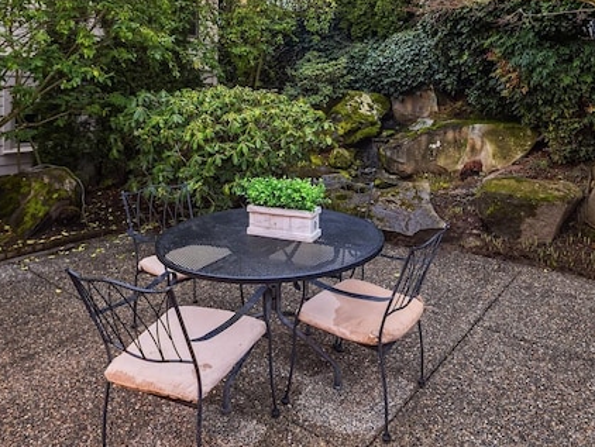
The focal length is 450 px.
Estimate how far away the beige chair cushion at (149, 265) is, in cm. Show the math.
Edges: (137, 267), (165, 268)
Real size ≈ 17.2 cm
Size in the image = √((165 − 137)² + (268 − 267)²) = 28 px
Depth = focal length × real size ÷ size in the image = 450 × 17.2 ÷ 28 = 276.4 cm
